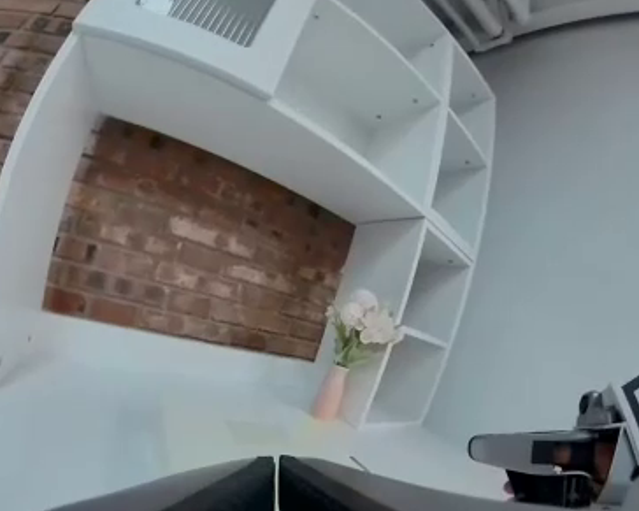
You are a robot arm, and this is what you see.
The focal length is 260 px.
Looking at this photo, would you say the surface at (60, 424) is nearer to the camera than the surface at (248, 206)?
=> yes
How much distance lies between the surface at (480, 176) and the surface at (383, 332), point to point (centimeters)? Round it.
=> 66
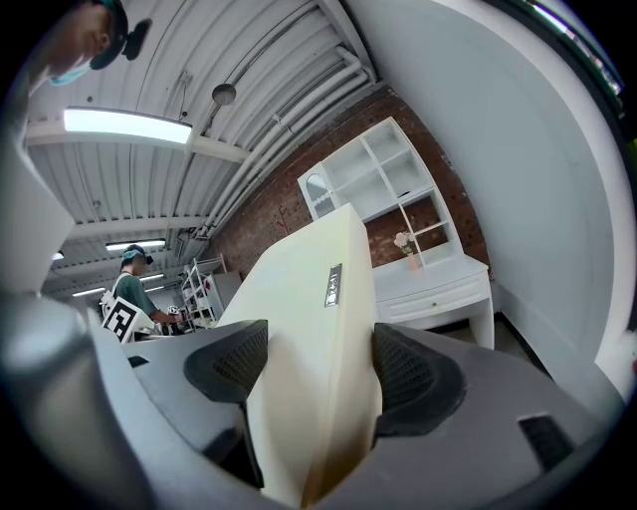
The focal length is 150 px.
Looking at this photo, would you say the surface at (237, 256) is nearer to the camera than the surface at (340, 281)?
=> no
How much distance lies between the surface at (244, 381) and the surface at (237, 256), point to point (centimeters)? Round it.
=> 313
